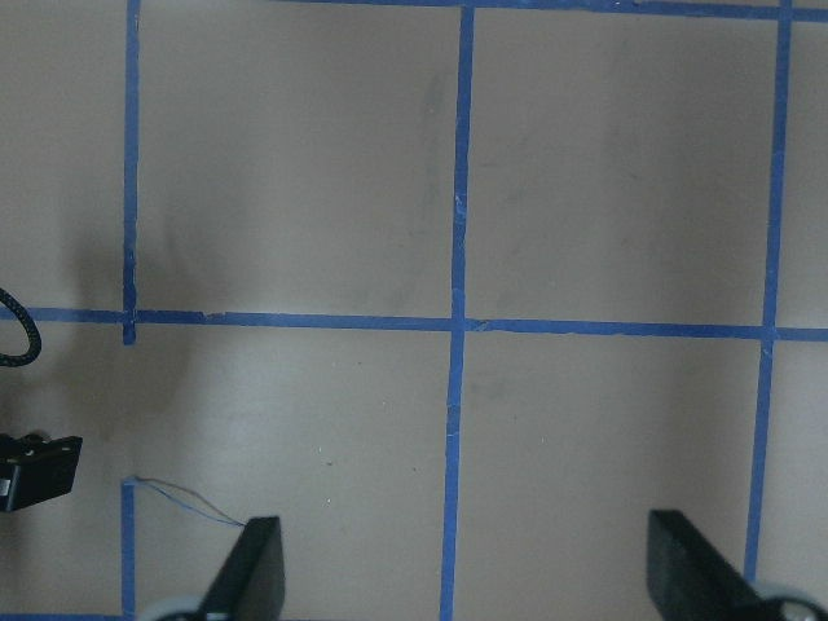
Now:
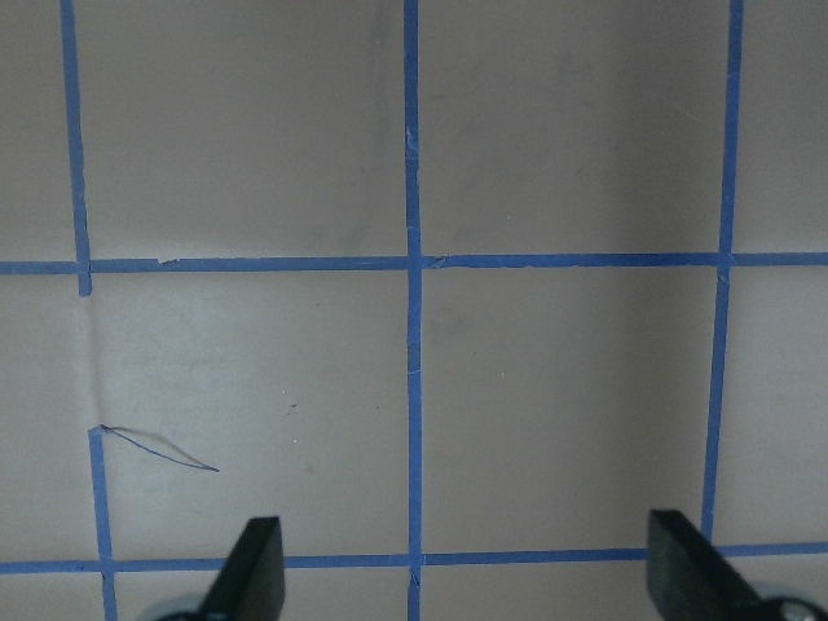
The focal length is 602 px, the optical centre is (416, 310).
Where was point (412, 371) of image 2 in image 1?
[450, 434]
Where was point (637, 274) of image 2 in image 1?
[679, 345]
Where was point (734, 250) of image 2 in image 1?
[777, 324]
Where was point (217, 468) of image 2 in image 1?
hidden
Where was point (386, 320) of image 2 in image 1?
[426, 381]
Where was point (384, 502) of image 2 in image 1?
[416, 567]
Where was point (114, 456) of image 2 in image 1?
[145, 508]
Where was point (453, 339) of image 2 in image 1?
[493, 403]
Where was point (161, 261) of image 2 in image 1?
[206, 315]
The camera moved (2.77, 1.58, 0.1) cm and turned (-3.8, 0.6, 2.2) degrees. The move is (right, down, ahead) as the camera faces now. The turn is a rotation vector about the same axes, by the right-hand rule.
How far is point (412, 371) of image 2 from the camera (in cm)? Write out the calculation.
Same point in image 1: (450, 434)
Lens distortion: small
Without the rotation = (450, 434) rotated by (3.8, -0.6, -2.2) degrees = (447, 392)
Shift in x = 447 - 412 = 35 px
Pixels from centre = 447 - 416 = 31 px
Depth = (focal length * move right - pixels from centre * move ahead) / shift = (602 * 2.77 - 31 * 0.1) / 35 = (1667.54 - 3.1) / 35 = 1664.44 / 35 = 47.6 cm
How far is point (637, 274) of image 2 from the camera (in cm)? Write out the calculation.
Same point in image 1: (679, 345)
Lens distortion: small
Without the rotation = (679, 345) rotated by (3.8, -0.6, -2.2) degrees = (672, 295)
Shift in x = 672 - 637 = 35 px
Pixels from centre = 672 - 416 = 256 px
Depth = (focal length * move right - pixels from centre * move ahead) / shift = (602 * 2.77 - 256 * 0.1) / 35 = (1667.54 - 25.6) / 35 = 1641.94 / 35 = 46.9 cm
